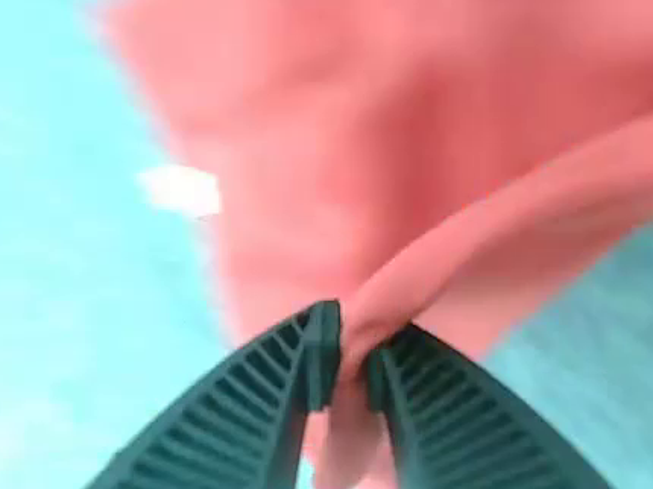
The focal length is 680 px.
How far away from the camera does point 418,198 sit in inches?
9.09

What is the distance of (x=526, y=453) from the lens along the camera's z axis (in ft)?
0.300

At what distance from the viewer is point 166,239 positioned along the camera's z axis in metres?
0.290

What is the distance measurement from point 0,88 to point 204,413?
25.5 cm

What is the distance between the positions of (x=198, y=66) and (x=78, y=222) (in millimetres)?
85

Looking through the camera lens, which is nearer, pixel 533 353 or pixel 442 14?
pixel 442 14

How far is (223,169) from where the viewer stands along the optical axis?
0.904 ft

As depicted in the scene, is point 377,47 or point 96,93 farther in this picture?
point 96,93

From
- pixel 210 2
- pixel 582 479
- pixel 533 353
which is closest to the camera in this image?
pixel 582 479

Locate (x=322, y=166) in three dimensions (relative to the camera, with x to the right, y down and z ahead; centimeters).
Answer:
(-0.1, -2.7, 24.0)

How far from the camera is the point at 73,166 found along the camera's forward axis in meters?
0.300

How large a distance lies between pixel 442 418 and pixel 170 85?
0.714ft

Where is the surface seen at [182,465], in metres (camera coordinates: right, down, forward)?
(-0.019, 0.029, 0.094)

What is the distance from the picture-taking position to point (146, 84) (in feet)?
0.942

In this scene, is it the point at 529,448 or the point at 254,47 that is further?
the point at 254,47

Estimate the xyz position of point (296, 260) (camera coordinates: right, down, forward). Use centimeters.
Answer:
(-1.1, 0.6, 24.9)

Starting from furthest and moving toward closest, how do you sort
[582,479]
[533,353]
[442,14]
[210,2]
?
[210,2]
[533,353]
[442,14]
[582,479]

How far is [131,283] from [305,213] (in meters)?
0.093

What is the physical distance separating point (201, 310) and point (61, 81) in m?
0.114

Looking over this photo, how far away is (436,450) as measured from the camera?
0.095m

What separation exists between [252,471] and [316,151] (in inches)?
6.31

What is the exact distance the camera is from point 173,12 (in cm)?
27.9

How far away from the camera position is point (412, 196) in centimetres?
23.1
